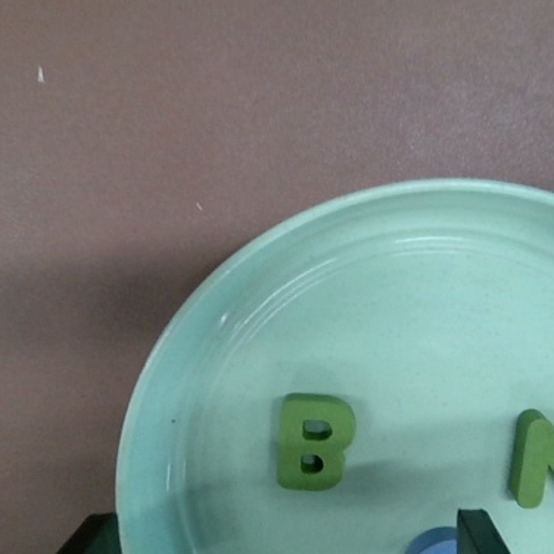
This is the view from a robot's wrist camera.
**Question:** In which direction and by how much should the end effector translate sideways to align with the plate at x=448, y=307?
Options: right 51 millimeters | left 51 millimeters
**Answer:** right 51 millimeters

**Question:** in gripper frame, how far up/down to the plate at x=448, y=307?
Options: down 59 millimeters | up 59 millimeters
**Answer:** up 59 millimeters

